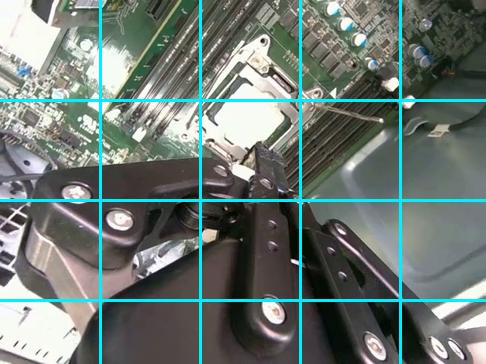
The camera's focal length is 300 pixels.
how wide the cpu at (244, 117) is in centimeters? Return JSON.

{"answer_cm": 4.7}

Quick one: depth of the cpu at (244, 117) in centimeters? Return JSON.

{"answer_cm": 23.0}

